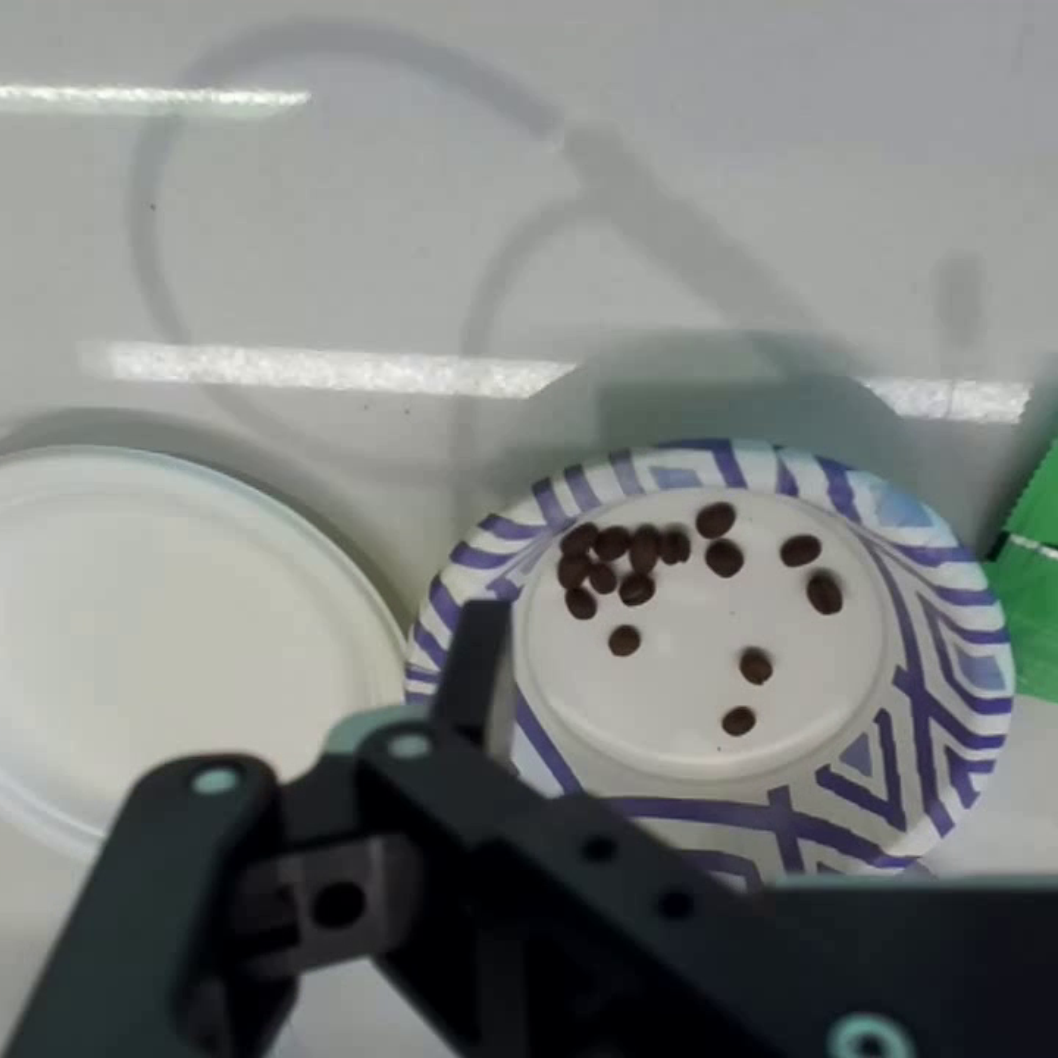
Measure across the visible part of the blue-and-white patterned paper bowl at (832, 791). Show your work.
Real span ≈ 14.1 cm
Edge pixels: (480, 525), (992, 768)
Apparent span = sqrt((992 - 480)^2 + (768 - 525)^2) = 567 px
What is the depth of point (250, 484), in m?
0.281
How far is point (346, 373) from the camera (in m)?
0.264
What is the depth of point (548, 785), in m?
0.304
